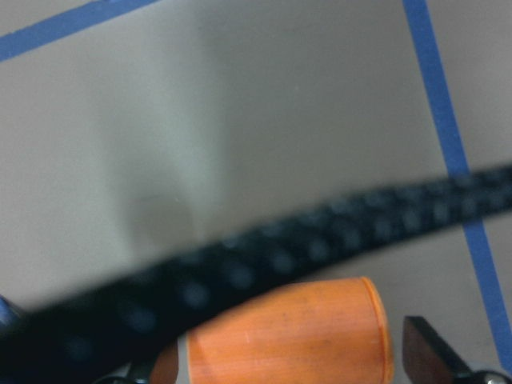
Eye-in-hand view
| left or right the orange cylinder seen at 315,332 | Right |
